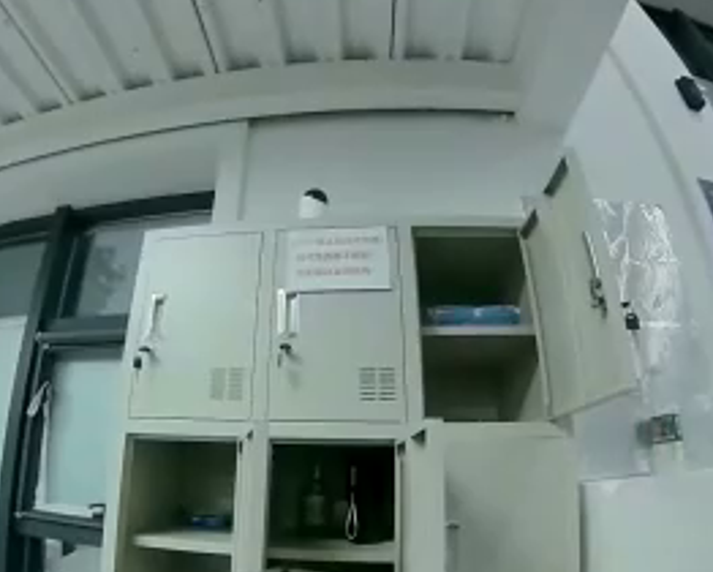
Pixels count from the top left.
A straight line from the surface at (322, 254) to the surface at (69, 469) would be 145.2 centimetres long.
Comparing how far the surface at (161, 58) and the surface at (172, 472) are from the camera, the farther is the surface at (161, 58).
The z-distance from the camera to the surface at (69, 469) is 133.8 centimetres.
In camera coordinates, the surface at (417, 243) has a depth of 95.6 centimetres.
